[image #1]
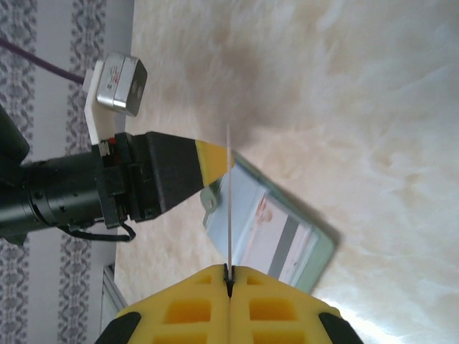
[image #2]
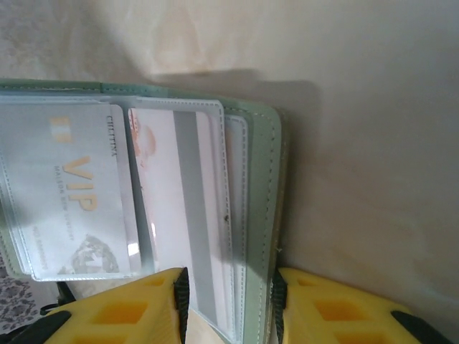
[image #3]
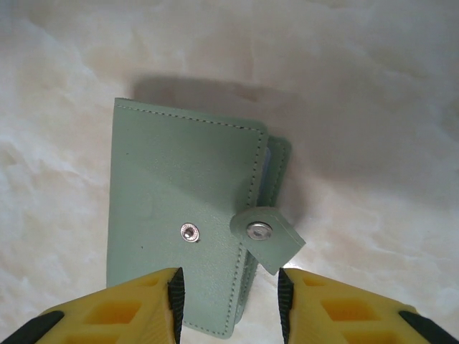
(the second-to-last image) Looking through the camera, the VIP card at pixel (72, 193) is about 5in away.
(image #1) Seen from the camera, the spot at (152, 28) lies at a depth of 20in.
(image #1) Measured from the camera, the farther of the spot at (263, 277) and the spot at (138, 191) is the spot at (138, 191).
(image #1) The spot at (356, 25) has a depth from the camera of 8in.
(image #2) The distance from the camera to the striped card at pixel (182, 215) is 4in.
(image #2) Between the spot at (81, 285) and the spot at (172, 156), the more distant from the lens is the spot at (81, 285).
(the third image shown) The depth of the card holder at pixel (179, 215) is 5in.
